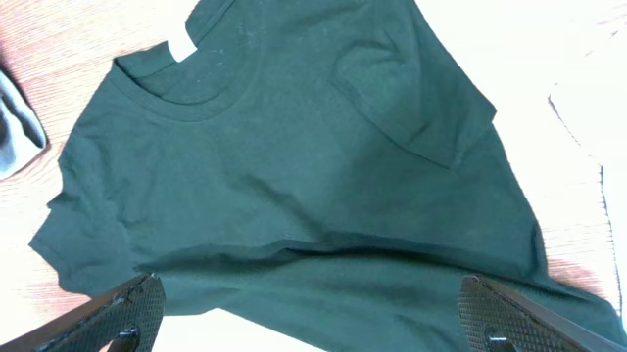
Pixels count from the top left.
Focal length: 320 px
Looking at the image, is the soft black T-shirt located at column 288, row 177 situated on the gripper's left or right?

Left.

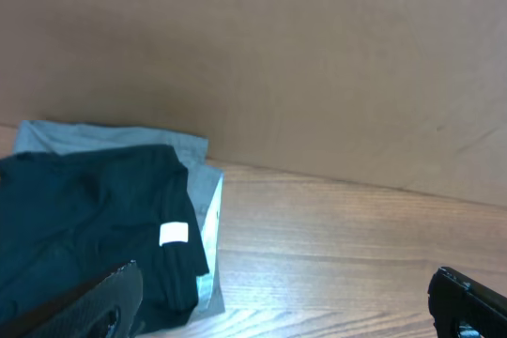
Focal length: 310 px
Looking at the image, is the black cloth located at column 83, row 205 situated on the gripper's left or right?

Left.

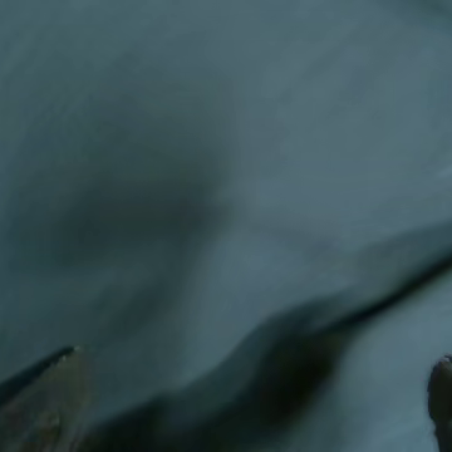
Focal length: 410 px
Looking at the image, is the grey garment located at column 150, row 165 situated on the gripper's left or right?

Left.

